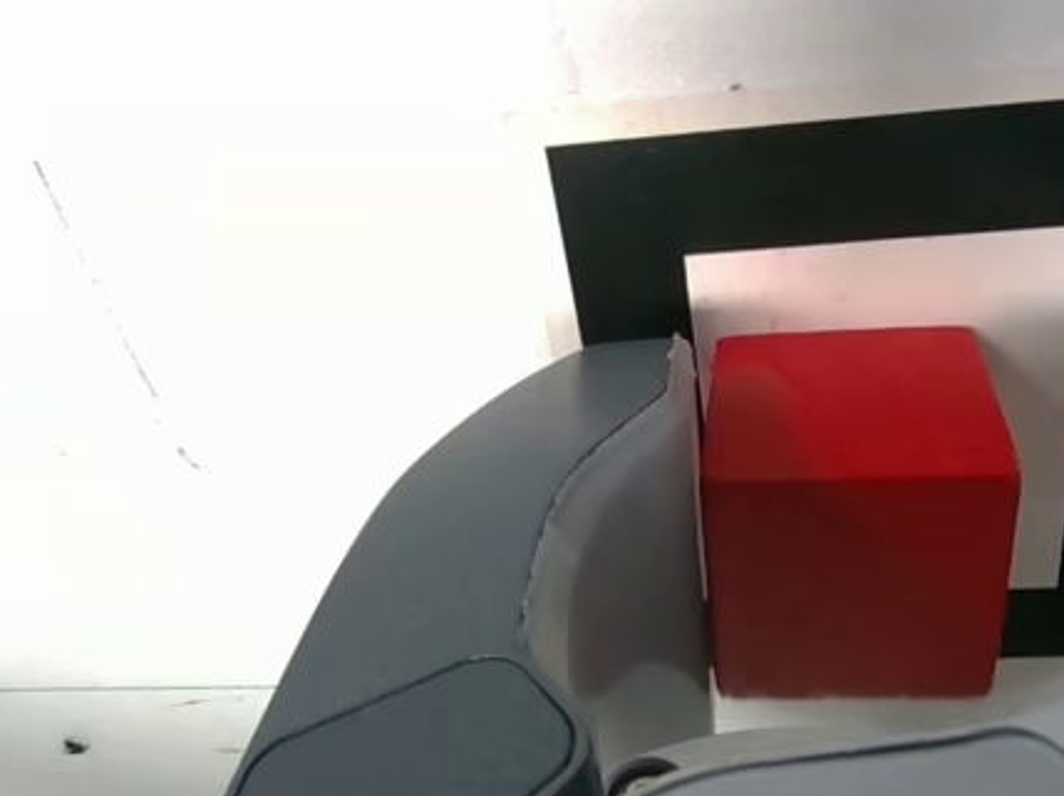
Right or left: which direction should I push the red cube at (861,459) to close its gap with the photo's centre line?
left

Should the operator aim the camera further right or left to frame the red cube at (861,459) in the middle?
right

